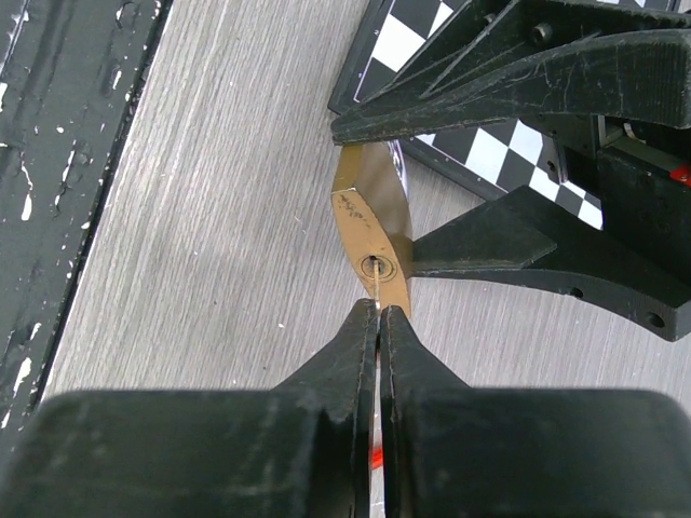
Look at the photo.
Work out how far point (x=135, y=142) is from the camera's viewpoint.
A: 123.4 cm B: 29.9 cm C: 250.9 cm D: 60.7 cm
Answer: B
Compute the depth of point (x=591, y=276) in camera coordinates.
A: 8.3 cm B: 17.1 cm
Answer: B
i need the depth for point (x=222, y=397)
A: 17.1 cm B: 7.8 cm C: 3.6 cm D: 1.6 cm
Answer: C
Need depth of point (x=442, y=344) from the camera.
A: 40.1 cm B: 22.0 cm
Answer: A
